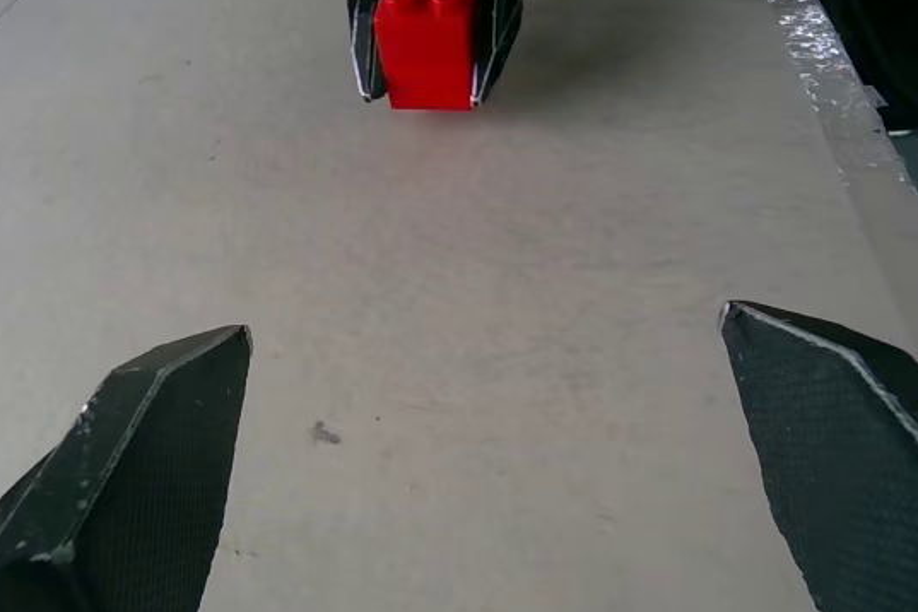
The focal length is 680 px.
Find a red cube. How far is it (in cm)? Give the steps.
Position in the image: (429, 12)
Endpoints: (374, 32), (473, 36)
Size in the image = √((473 − 374)² + (36 − 32)²) = 99 px
True size ≈ 3.3 cm
Depth = focal length × true size ÷ size in the image = 680 × 3.3 ÷ 99 = 22.7 cm
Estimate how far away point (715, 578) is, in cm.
14.2
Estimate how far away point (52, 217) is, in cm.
23.8
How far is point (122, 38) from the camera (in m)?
0.319
